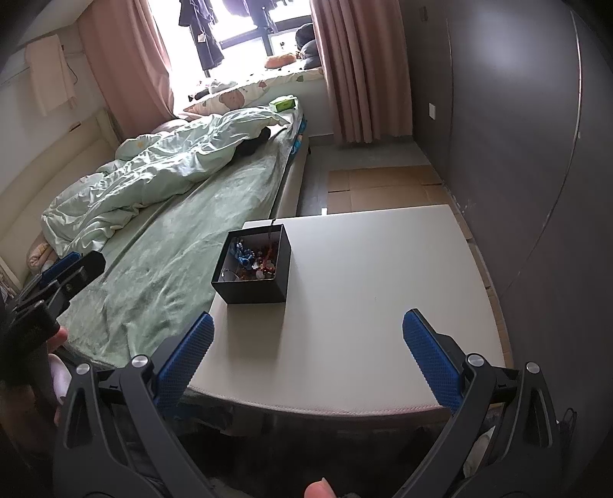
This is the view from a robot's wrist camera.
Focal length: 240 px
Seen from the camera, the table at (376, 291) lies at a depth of 13.3in.
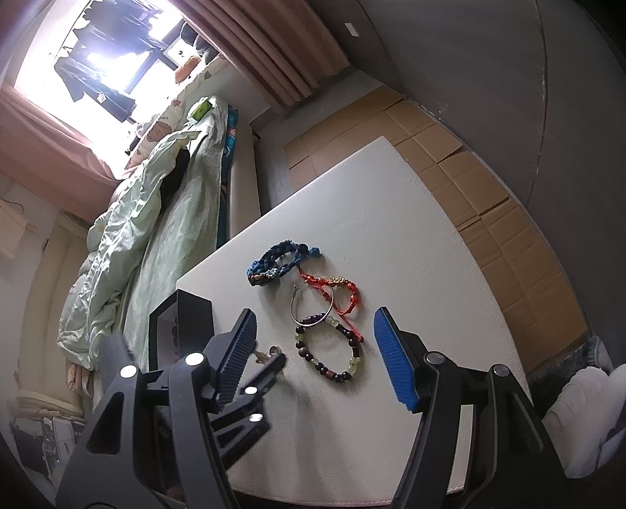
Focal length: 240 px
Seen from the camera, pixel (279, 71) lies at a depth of 45.8in.
